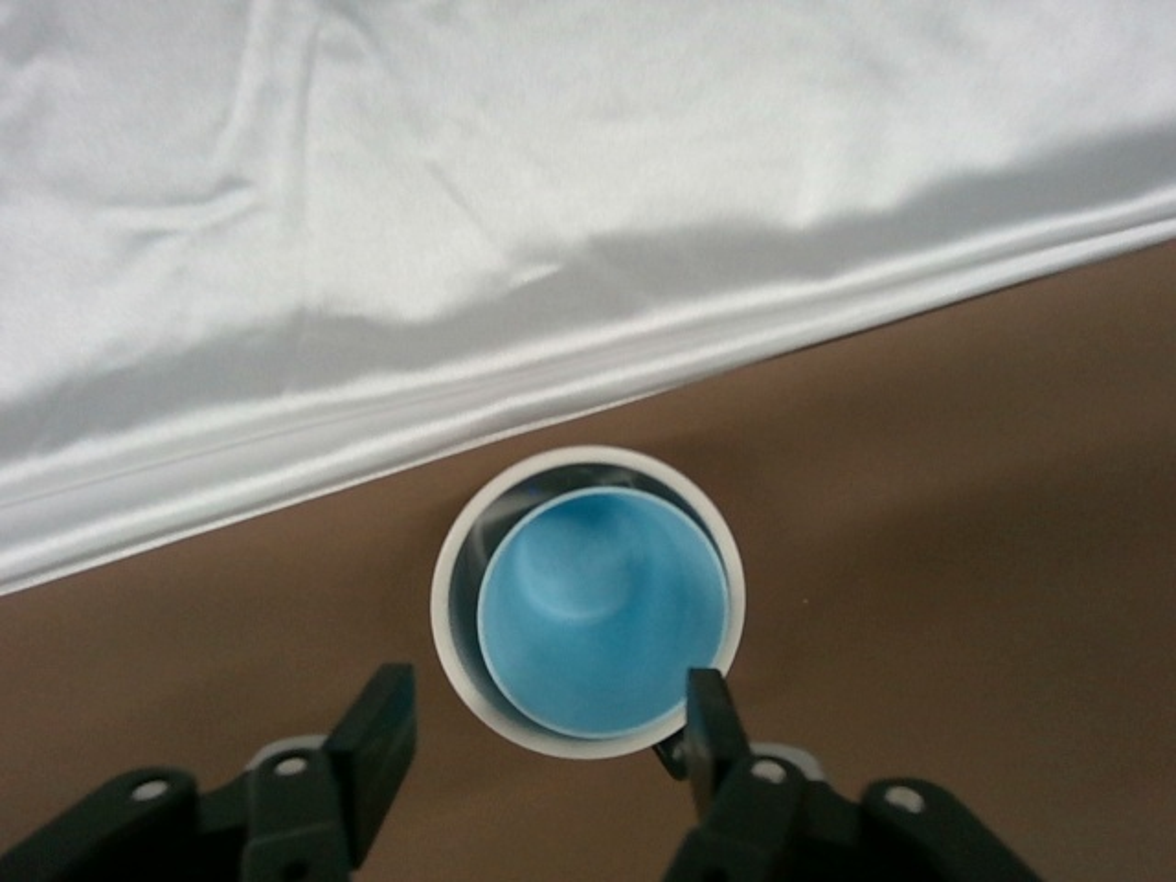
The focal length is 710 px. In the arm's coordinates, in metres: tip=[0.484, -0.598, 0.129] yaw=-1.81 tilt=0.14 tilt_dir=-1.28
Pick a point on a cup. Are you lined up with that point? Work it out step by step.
Cup: at (598, 610)
Spot straight below the gripper: (536, 623)
Gap right in the picture ≈ 0.024 m
Gap up in the picture ≈ 0.000 m
Picture right, in the arm's axes = (cos(yaw), sin(yaw)) = (cos(-1.81), sin(-1.81)) = (-0.237, -0.972)
Picture up, in the arm's axes = (-sin(yaw), cos(yaw)) = (0.972, -0.237)
Move = gap right × picture right + gap up × picture up = 0.024 × (-0.237, -0.972) + 0.000 × (0.972, -0.237) = (-0.006, -0.023) m
Target = tip + move = (0.484, -0.598) + (-0.006, -0.023) = (0.478, -0.621) m
Length of the move = √((-0.006)² + (-0.023)²) = 0.024 m
Lined up (within 0.02 m)? 0.024 ≥ 0.02, so no
